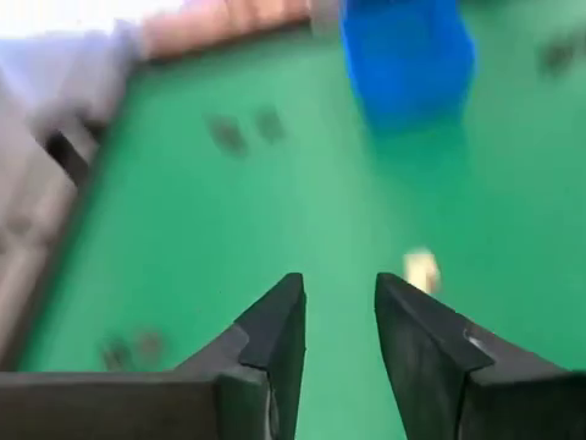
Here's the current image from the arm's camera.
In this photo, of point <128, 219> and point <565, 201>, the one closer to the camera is point <565, 201>.
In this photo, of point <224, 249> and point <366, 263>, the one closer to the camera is point <366, 263>.
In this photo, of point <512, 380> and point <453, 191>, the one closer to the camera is point <512, 380>.
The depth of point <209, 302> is 33.0 cm.
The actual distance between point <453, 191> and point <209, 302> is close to 22.4 cm.
